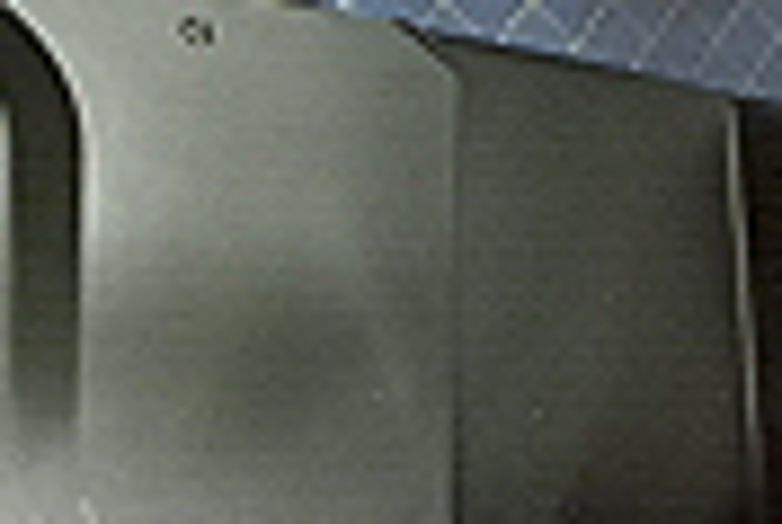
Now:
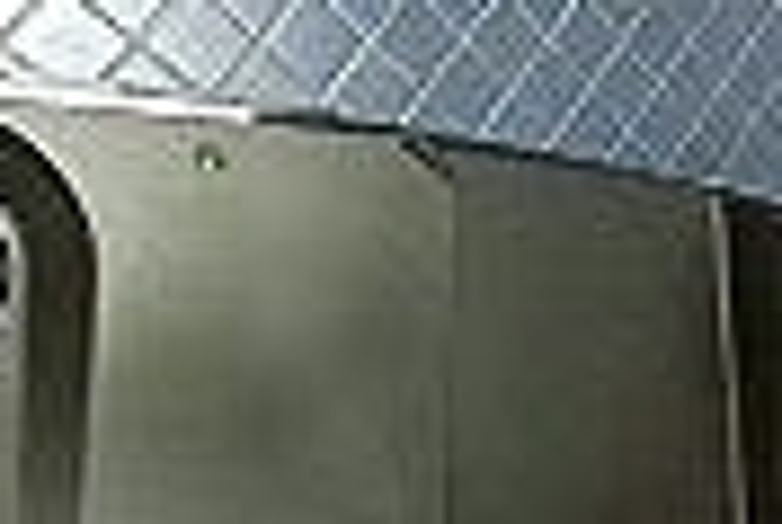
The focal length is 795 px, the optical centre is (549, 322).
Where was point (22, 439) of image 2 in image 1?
[12, 315]
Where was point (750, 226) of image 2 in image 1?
[761, 129]
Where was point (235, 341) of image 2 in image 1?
[229, 223]
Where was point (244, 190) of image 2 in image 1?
[234, 67]
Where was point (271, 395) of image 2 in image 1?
[268, 279]
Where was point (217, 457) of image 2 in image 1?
[215, 340]
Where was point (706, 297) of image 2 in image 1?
[718, 202]
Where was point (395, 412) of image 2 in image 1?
[397, 302]
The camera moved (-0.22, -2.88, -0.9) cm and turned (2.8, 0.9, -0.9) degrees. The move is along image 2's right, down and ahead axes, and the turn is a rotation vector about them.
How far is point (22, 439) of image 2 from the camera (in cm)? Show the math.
Match in image 1: (12, 315)
Lens distortion: small
Corrected for the turn = (12, 315) rotated by (-2.8, -0.9, 0.9) degrees = (-7, 345)
Disparity in y = 345 - 439 = -94 px
Pixels from centre = 345 - 322 = 23 px
Depth = (focal length * move down - pixels from centre * move ahead) / disparity = (795 * (-2.88) - 23 * (-0.9)) / (-94) = (-2289.6 - (-20.7)) / (-94) = -2268.9 / (-94) = 24.1 cm
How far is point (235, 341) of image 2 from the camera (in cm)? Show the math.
Match in image 1: (229, 223)
Lens distortion: small
Corrected for the turn = (229, 223) rotated by (-2.8, -0.9, 0.9) degrees = (217, 257)
Disparity in y = 257 - 341 = -84 px
Pixels from centre = 257 - 322 = -65 px
Depth = (focal length * move down - pixels from centre * move ahead) / disparity = (795 * (-2.88) - (-65) * (-0.9)) / (-84) = (-2289.6 - 58.5) / (-84) = -2348.1 / (-84) = 28.0 cm
